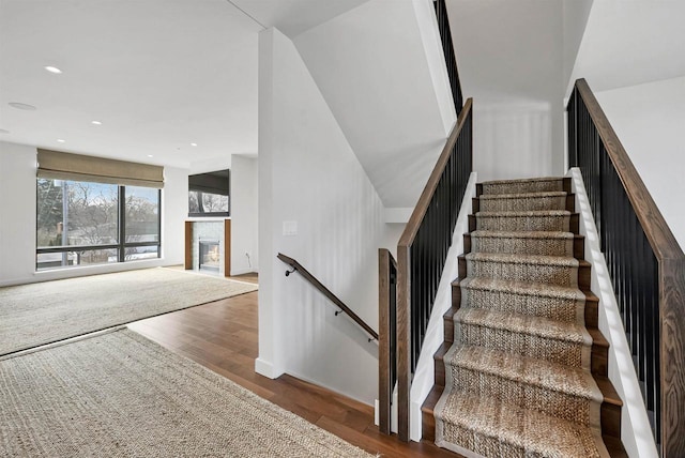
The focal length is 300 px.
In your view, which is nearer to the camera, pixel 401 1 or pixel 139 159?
pixel 401 1

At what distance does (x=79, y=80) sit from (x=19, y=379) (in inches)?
107

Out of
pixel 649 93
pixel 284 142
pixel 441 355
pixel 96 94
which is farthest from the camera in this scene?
pixel 96 94

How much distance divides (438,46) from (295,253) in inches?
80.3

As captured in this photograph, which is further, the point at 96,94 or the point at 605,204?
the point at 96,94

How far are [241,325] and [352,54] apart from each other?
289 cm

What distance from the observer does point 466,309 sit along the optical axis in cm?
201

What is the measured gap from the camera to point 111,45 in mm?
2457

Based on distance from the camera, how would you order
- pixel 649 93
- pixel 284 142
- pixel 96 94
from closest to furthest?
1. pixel 284 142
2. pixel 649 93
3. pixel 96 94

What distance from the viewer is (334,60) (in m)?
2.42

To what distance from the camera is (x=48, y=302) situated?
4172mm

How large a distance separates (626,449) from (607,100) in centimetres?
305

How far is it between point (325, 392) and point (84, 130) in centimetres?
522

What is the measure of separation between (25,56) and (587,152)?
4.64 m

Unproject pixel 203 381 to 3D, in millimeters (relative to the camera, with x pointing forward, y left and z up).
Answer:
(2131, 973, -1071)

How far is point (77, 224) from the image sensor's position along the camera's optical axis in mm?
6160

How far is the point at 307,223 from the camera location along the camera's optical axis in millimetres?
2586

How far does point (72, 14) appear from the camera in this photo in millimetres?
2092

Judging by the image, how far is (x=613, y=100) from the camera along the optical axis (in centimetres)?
289

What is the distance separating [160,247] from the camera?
24.5 feet

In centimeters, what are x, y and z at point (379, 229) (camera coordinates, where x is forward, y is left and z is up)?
(379, -46, -1)

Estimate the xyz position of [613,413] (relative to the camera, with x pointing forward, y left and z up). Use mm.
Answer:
(1309, -1170, -796)

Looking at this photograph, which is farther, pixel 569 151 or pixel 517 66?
pixel 517 66
